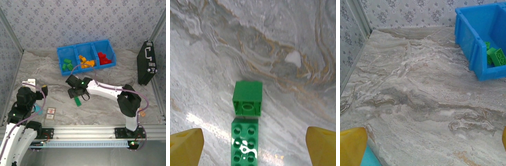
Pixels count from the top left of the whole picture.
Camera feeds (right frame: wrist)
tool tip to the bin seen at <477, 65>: 0.303 m
